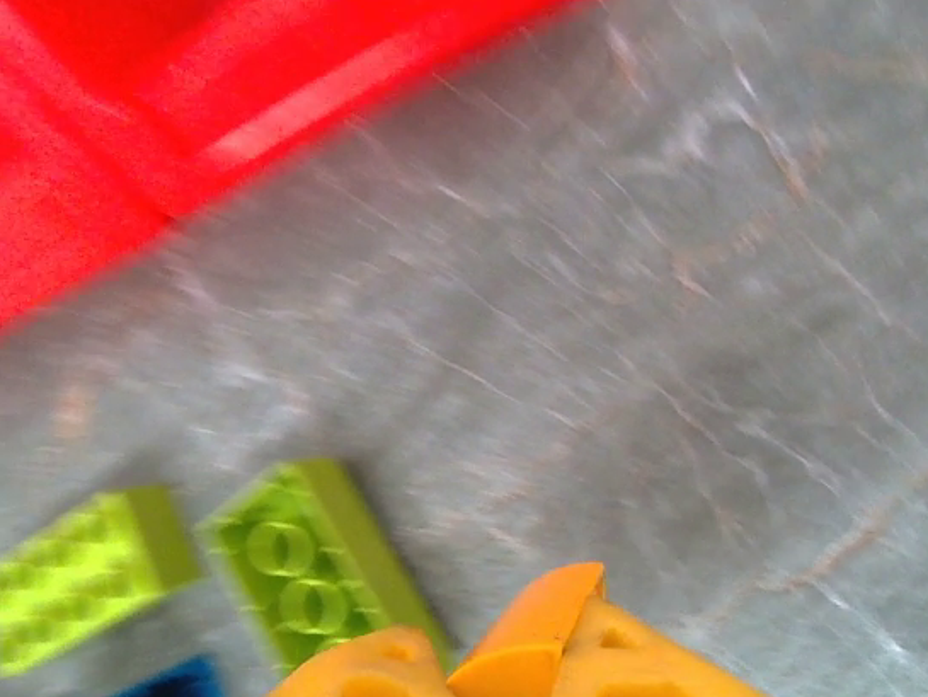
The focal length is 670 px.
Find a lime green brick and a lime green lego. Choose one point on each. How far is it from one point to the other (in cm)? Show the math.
Lime green brick: at (114, 556), depth ≈ 17.8 cm
Lime green lego: at (319, 573), depth ≈ 15.9 cm
Gap in the image plane ≈ 6.1 cm
Depth gap = 17.8 - 15.9 = 1.9 cm
Distance = √(gap in the image plane² + depth gap²) = √(6.1² + 1.9²) = 6.4 cm
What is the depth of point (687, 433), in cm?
15.2
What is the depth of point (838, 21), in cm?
14.3
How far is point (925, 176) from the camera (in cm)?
13.8
